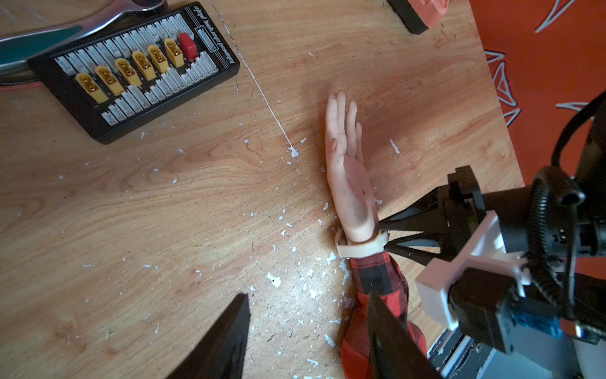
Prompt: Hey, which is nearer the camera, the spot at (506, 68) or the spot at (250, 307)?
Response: The spot at (250, 307)

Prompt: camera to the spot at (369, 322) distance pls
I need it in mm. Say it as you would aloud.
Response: Ninety millimetres

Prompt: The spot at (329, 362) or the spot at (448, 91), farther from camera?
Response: The spot at (448, 91)

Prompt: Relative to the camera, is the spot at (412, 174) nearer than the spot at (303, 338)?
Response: No

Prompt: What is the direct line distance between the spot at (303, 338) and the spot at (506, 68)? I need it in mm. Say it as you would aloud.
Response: Seven hundred forty-one millimetres

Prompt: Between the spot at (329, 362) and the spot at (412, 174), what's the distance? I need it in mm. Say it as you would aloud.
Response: Two hundred seventy-six millimetres

